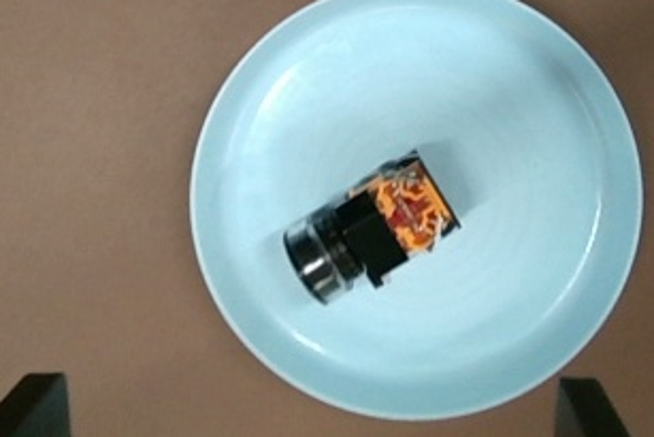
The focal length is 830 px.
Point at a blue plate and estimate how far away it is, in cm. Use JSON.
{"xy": [446, 69], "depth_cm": 34.2}
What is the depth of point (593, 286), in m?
0.35
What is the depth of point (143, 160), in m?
0.36
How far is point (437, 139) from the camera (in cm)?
34.8
